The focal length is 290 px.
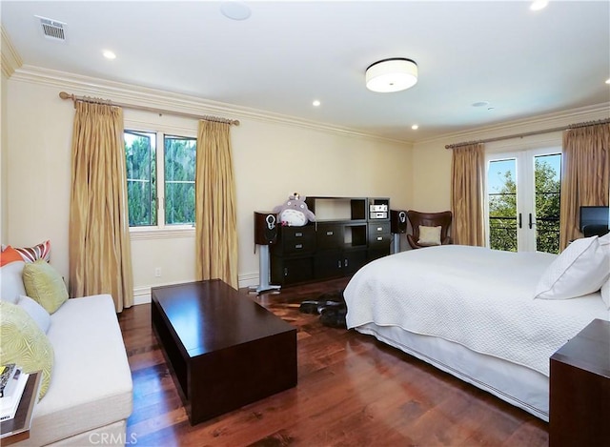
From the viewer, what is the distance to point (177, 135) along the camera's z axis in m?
3.69

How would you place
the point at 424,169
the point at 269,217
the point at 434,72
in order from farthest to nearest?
the point at 424,169 > the point at 269,217 > the point at 434,72

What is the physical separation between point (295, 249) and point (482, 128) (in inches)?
149

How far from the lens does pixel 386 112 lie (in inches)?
166

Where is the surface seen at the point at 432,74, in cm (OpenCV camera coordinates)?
(131, -153, 302)

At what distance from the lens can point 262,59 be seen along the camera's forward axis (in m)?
2.70

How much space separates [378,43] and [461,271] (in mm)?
1953

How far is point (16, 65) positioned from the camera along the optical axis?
8.93ft

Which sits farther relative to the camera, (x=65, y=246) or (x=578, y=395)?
(x=65, y=246)

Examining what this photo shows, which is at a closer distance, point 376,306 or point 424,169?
point 376,306

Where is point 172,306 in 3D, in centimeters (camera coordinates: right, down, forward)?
(-103, 65, 230)

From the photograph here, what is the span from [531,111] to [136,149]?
5.31 metres

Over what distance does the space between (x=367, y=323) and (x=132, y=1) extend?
2.94 metres

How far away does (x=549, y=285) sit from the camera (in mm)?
1621

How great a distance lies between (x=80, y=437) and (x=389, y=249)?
4.88 m

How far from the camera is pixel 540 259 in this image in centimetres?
268

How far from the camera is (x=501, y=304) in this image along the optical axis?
1.73 metres

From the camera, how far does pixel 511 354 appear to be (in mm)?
1639

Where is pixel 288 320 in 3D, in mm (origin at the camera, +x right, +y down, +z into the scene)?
(-170, 989, 2988)

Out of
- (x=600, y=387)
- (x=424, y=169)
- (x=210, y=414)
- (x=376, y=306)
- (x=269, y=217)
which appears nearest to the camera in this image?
(x=600, y=387)

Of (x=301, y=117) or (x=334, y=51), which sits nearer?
(x=334, y=51)

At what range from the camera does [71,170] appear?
10.00 feet

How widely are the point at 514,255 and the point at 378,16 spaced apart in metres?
2.46
